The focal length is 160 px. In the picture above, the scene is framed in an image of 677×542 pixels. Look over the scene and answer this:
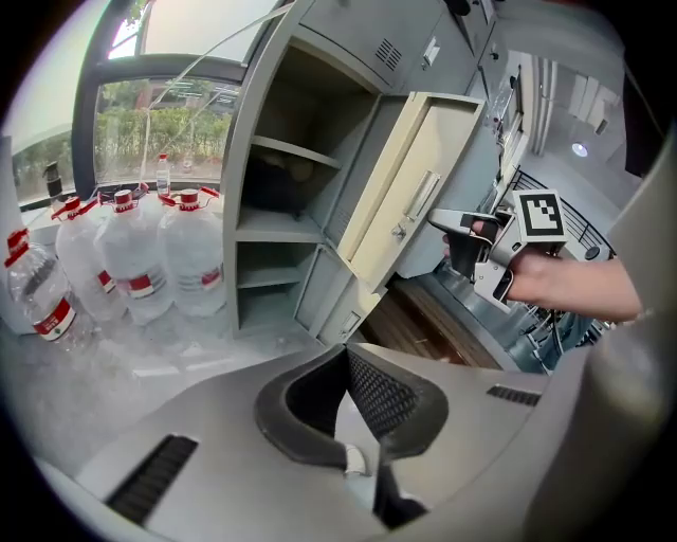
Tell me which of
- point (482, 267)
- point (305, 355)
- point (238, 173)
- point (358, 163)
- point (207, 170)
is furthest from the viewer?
point (207, 170)

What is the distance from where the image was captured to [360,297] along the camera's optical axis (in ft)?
1.625

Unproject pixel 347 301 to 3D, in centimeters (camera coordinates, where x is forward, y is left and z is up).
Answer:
(52.4, -2.1, -10.6)

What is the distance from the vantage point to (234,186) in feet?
0.872

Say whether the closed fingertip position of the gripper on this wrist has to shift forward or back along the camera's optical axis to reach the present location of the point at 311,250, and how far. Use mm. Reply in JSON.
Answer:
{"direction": "forward", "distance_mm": 452}

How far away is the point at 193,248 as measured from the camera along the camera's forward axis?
41.3 centimetres

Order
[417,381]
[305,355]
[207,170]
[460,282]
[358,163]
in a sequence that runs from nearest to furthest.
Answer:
[417,381] → [305,355] → [358,163] → [207,170] → [460,282]

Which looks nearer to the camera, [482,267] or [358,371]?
[358,371]

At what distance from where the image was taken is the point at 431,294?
1.100 m

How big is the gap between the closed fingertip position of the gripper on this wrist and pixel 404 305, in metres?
0.977

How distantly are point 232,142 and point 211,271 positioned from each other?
0.469m

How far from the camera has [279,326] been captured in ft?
2.216

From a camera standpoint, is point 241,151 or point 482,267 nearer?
point 482,267

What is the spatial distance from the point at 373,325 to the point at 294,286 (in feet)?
1.512

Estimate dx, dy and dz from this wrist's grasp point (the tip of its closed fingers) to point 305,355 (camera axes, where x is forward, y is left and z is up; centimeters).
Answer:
(-1.9, 3.0, 0.0)

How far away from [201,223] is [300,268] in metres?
0.395

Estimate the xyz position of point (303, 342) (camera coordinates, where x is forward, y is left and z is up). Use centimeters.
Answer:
(70.2, 17.9, -34.4)

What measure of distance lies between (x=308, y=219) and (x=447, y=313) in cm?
110.7

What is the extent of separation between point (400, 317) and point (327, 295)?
0.599m

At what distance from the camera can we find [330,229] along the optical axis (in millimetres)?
482

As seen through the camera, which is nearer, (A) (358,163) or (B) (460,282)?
(A) (358,163)

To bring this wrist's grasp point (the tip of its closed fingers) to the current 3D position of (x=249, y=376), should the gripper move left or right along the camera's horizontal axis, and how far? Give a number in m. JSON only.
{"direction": "left", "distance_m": 0.053}

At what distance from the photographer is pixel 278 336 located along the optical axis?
0.679 m

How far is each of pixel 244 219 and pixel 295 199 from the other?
168 millimetres

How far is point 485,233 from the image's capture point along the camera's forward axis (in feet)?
0.534

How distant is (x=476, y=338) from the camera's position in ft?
2.915

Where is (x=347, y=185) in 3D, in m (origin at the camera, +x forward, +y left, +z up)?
(0.408, -0.017, 0.230)
